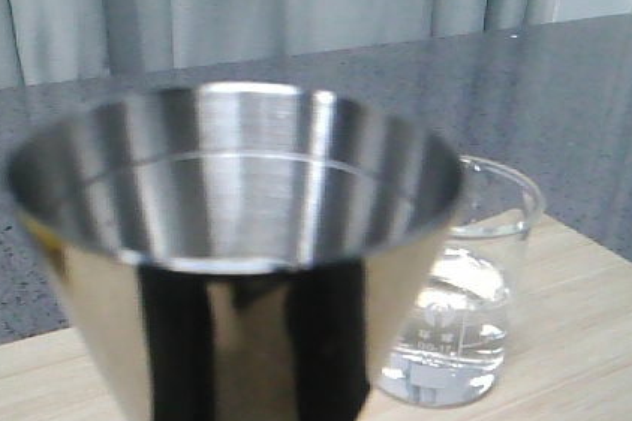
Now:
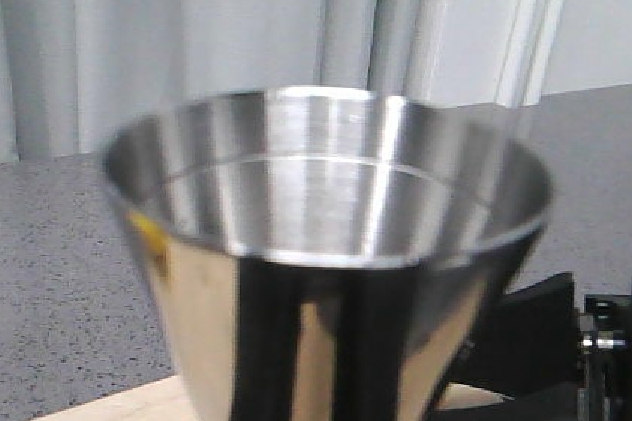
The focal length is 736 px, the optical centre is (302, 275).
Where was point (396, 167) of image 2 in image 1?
moved
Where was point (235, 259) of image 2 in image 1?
moved
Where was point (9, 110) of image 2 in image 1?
[99, 17]
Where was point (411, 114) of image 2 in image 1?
moved
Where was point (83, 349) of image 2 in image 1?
hidden
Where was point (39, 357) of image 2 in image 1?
hidden
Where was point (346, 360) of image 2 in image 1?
moved
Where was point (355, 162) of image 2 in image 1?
moved
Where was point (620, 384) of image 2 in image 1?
out of view
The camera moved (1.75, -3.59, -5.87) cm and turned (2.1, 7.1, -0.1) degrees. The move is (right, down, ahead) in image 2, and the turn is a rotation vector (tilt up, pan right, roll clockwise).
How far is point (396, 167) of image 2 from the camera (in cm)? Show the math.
Match in image 1: it moved, so can't triangulate
Depth by eye ≈ 10.5 cm
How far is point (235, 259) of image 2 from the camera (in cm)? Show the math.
Match in image 1: it moved, so can't triangulate
Depth by eye ≈ 5.9 cm
